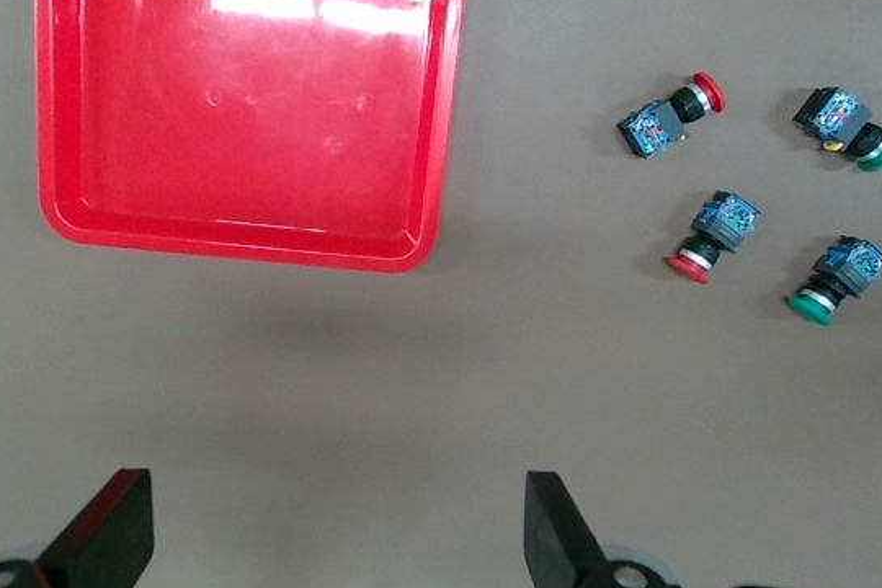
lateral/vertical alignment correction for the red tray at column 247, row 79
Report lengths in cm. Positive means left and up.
[10.2, 16.9]
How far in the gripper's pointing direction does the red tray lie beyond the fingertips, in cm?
38.1
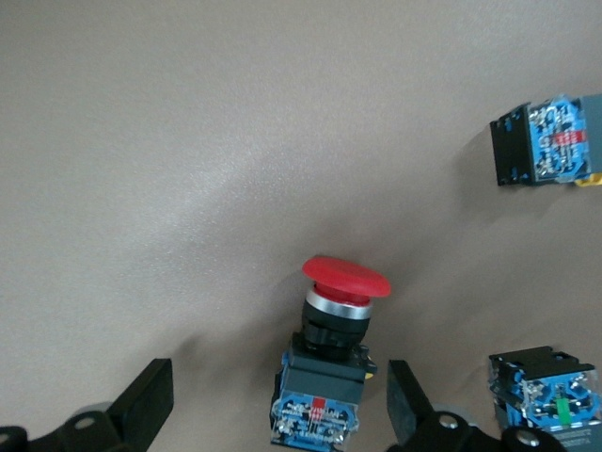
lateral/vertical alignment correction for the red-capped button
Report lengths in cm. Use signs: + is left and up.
[-2.6, 4.4]
